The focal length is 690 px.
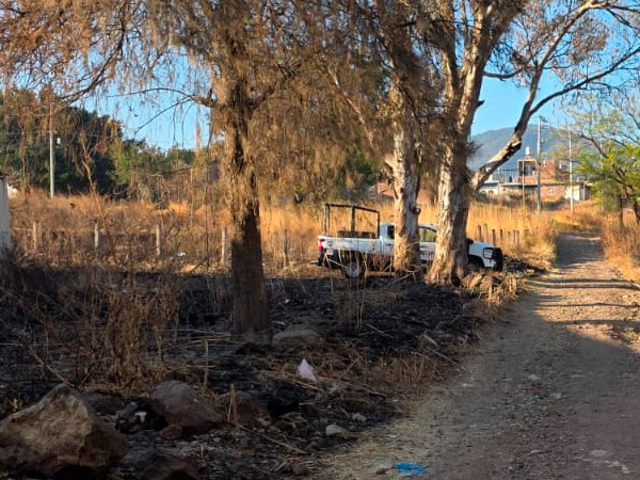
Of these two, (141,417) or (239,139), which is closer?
(141,417)

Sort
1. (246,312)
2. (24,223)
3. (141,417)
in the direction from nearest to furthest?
(141,417), (246,312), (24,223)

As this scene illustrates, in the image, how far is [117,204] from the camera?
701 centimetres

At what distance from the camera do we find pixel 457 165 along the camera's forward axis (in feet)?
31.4

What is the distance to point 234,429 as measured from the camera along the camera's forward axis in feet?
17.6

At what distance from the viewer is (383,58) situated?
22.8ft

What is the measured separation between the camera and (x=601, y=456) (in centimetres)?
501

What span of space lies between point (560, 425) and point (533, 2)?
12.3 meters

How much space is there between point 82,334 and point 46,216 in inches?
377

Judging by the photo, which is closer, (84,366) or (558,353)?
(84,366)

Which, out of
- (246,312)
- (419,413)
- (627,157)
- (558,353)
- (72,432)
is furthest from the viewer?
(627,157)

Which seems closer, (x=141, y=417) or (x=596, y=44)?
(x=141, y=417)

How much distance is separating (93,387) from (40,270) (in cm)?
577

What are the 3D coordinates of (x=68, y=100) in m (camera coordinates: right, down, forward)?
(-2.43, -1.35, 6.87)

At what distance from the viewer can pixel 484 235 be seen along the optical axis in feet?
100

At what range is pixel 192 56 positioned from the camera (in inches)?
247

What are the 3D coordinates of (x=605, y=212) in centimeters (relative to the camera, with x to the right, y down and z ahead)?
(2135, -204, 5101)

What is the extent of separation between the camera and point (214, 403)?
226 inches

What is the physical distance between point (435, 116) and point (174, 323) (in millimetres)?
4306

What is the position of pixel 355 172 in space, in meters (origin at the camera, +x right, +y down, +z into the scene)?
(0.43, -0.81, 8.29)

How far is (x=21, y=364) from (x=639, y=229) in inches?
1201

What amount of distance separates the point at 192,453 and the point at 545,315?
1038 cm

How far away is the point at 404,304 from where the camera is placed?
40.2 ft
